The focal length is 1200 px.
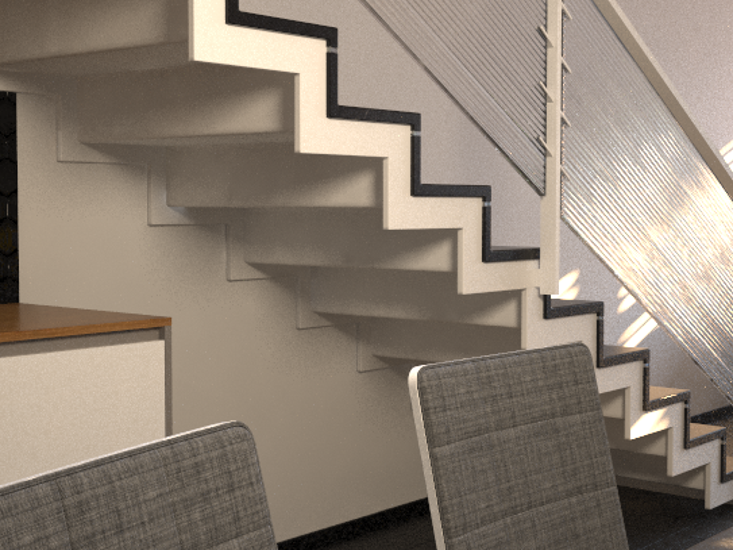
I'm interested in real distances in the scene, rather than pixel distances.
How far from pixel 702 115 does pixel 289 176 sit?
354cm

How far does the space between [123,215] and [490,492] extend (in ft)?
6.26

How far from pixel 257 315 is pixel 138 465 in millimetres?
2640

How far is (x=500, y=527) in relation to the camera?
5.60 feet

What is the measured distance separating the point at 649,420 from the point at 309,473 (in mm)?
1123

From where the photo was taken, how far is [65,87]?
3163 mm

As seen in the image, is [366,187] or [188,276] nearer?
[366,187]

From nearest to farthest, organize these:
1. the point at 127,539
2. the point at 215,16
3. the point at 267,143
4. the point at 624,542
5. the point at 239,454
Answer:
the point at 127,539 → the point at 239,454 → the point at 624,542 → the point at 215,16 → the point at 267,143

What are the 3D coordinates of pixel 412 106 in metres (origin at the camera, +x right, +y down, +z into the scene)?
(0.17, -0.60, 4.27)

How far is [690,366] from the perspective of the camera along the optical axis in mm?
6018

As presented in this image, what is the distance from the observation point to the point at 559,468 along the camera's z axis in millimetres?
1832

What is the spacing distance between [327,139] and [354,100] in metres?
1.42

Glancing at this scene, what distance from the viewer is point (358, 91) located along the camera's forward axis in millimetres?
4050

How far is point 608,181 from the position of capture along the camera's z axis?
3.47 metres

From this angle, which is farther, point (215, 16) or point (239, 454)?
point (215, 16)

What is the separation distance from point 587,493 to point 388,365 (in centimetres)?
234

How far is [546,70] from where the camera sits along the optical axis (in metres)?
3.20

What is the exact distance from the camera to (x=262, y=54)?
2.49m

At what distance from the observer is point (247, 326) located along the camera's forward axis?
3713mm

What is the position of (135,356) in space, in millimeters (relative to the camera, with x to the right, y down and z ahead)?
(-501, 176, 2633)

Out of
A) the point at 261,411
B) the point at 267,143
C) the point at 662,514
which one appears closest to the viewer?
the point at 267,143

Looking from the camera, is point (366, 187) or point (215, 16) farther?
point (366, 187)

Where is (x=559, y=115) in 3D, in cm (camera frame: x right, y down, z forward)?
(53, -43, 323)
